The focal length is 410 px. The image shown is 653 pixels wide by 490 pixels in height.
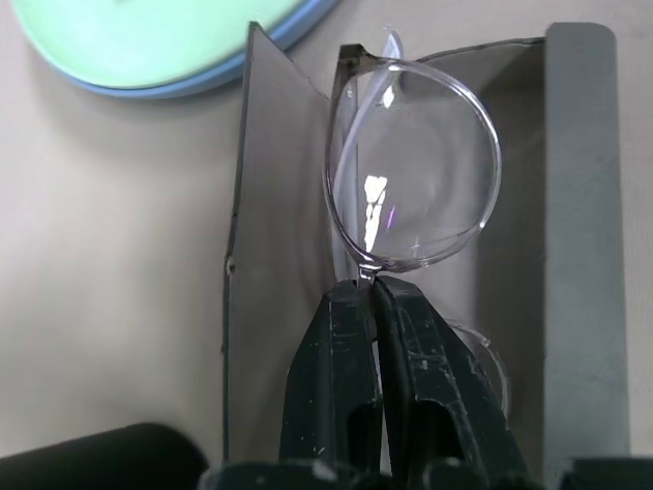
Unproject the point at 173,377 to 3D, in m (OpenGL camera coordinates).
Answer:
(-0.059, -0.052, -0.158)

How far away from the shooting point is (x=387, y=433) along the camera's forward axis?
6.9 cm

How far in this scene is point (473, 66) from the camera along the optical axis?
0.396ft

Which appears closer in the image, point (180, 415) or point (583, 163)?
point (583, 163)

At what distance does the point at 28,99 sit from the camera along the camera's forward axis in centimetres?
21.2

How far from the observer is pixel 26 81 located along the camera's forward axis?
21.5 cm

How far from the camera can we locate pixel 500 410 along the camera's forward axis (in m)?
0.060

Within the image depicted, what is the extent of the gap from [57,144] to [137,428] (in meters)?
0.142

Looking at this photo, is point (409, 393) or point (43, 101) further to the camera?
point (43, 101)

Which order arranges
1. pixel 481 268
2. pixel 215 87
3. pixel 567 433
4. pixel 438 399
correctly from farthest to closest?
pixel 215 87 > pixel 481 268 > pixel 567 433 > pixel 438 399

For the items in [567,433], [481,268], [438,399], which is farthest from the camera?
[481,268]

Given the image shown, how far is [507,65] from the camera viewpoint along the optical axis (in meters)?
0.120

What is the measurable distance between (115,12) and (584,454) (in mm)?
236

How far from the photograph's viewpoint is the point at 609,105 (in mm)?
102

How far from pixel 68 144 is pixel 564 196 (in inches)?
8.32

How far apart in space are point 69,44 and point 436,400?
0.732 ft

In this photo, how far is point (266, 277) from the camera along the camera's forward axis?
0.100 meters

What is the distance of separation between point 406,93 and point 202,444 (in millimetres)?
140

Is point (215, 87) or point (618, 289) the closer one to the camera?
point (618, 289)

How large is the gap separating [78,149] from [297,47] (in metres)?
0.118

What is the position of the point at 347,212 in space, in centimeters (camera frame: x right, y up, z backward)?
(0.6, 0.9, -11.6)

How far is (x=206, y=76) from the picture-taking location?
6.19 inches

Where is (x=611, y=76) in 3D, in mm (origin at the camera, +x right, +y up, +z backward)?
(72, 43, -103)
